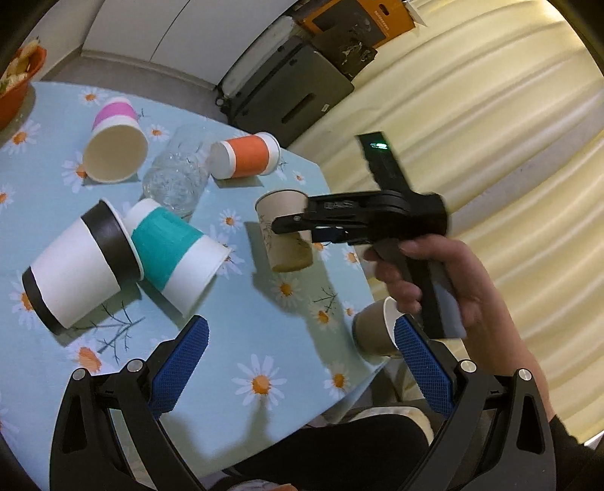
Point to a dark suitcase, then give the depth in centimeters. It may not be in the frame, in which case answer 'can't see it'.

(291, 94), 92.9 cm

